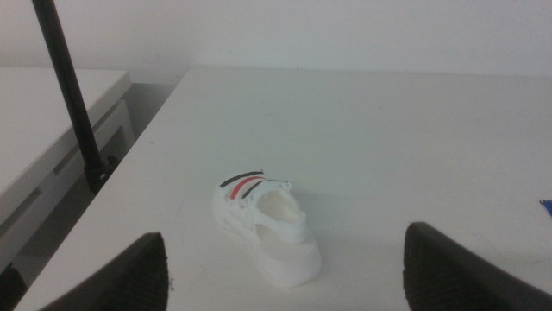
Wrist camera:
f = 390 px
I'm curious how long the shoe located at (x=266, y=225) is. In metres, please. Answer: About 0.105m, I think.
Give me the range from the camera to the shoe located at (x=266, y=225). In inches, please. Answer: About 11.1in.
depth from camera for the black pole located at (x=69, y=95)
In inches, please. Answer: It's 17.6in away.
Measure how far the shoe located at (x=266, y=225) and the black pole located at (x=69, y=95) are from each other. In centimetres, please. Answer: I get 30.6cm.
